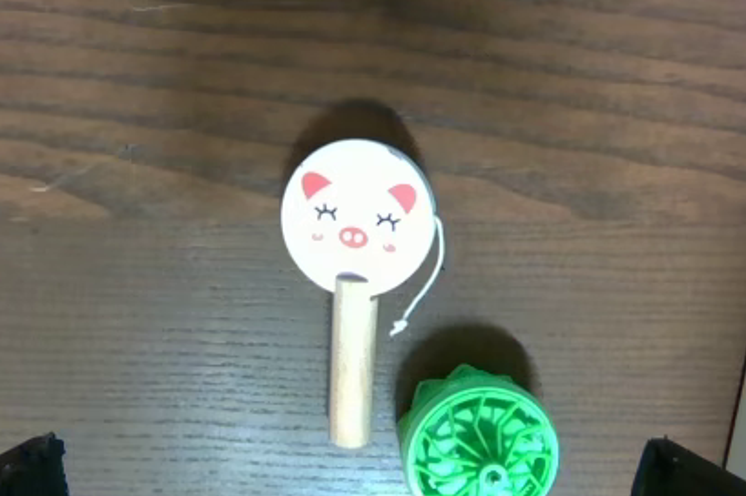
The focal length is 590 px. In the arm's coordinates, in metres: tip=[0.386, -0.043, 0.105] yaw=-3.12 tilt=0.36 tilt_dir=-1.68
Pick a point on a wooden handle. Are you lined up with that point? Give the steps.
Wooden handle: at (356, 305)
Where the gripper would land: (323, 323)
Offset right in the picture ≈ 0.010 m
Offset up in the picture ≈ 0.010 m
Picture right, in the arm's axes = (cos(yaw), sin(yaw)) = (cos(-3.12), sin(-3.12)) = (-1.000, -0.022)
Picture up, in the arm's axes = (-sin(yaw), cos(yaw)) = (0.022, -1.000)
Move = offset right × picture right + offset up × picture up = 0.010 × (-1.000, -0.022) + 0.010 × (0.022, -1.000) = (-0.010, -0.010) m
New position = tip + move = (0.386, -0.043) + (-0.010, -0.010) = (0.376, -0.053) m
Length of the move = √((-0.010)² + (-0.010)²) = 0.014 m
Lined up (within 0.02 m)? 0.014 < 0.02, so yes
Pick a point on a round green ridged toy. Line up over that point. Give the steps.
Round green ridged toy: at (476, 434)
Where the gripper would land: (323, 323)
Offset right in the picture ≈ 0.048 m
Offset up in the picture ≈ -0.031 m
Picture right, in the arm's axes = (cos(yaw), sin(yaw)) = (cos(-3.12), sin(-3.12)) = (-1.000, -0.022)
Picture up, in the arm's axes = (-sin(yaw), cos(yaw)) = (0.022, -1.000)
Move = offset right × picture right + offset up × picture up = 0.048 × (-1.000, -0.022) + (-0.031) × (0.022, -1.000) = (-0.049, 0.030) m
New position = tip + move = (0.386, -0.043) + (-0.049, 0.030) = (0.337, -0.013) m
Length of the move = √((-0.049)² + 0.030²) = 0.057 m
Already lined up (within 0.02 m)? 0.057 ≥ 0.02, so no
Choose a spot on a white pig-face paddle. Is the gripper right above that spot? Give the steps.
White pig-face paddle: at (360, 223)
Where the gripper would land: (323, 323)
Offset right in the picture ≈ 0.011 m
Offset up in the picture ≈ 0.036 m
Picture right, in the arm's axes = (cos(yaw), sin(yaw)) = (cos(-3.12), sin(-3.12)) = (-1.000, -0.022)
Picture up, in the arm's axes = (-sin(yaw), cos(yaw)) = (0.022, -1.000)
Move = offset right × picture right + offset up × picture up = 0.011 × (-1.000, -0.022) + 0.036 × (0.022, -1.000) = (-0.010, -0.036) m
New position = tip + move = (0.386, -0.043) + (-0.010, -0.036) = (0.376, -0.079) m
Length of the move = √((-0.010)² + (-0.036)²) = 0.037 m
Lined up (within 0.02 m)? 0.037 ≥ 0.02, so no
